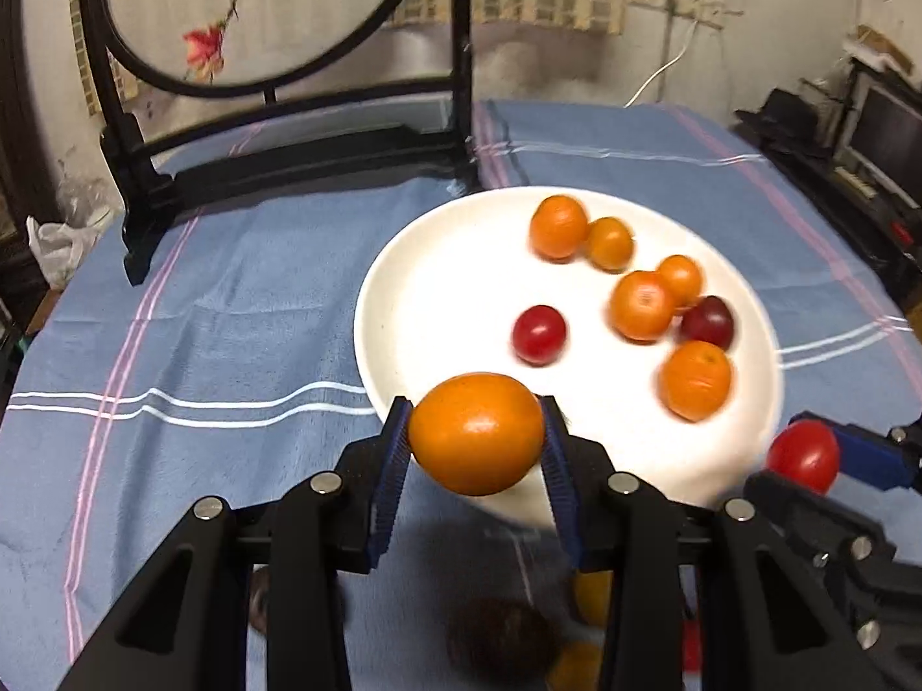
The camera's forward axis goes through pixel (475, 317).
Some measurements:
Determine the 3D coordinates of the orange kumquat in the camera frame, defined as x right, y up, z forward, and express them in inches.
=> 0.0, -1.2, 3.7
